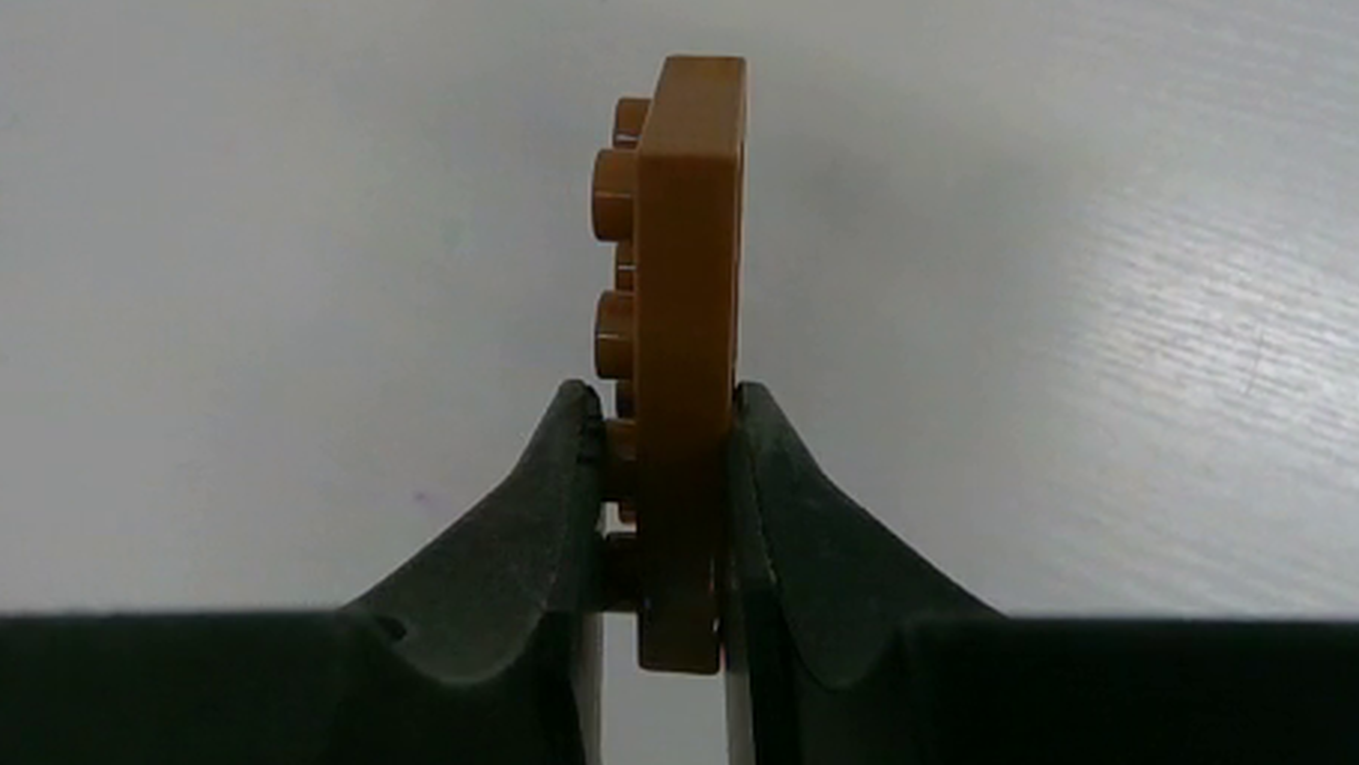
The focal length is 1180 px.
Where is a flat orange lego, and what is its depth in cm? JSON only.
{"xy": [697, 225], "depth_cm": 11.3}
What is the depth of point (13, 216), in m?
0.333
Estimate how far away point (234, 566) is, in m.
0.311
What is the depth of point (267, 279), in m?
0.310
